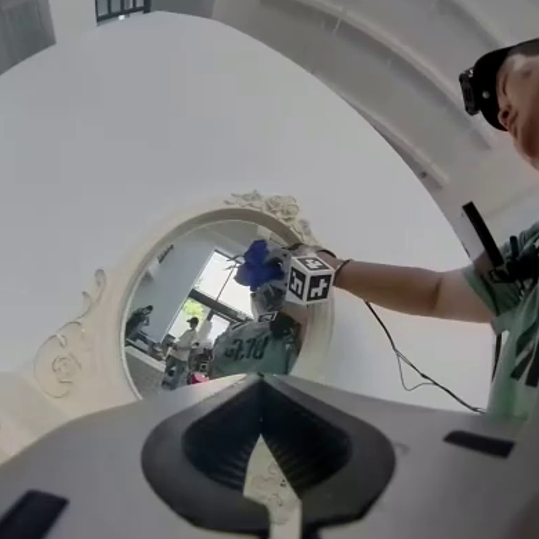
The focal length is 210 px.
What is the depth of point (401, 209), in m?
0.867
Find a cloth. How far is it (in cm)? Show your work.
Location: (248, 347)
Edge pixels: (213, 350), (296, 345)
Apparent size = sqrt((296 - 213)^2 + (350 - 345)^2) = 83 px
Physical size: about 21.2 cm
Depth = focal length * physical size / apparent size = 210 * 21.2 / 83 = 53.6 cm
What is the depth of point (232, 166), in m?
0.607
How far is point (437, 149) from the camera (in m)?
3.149
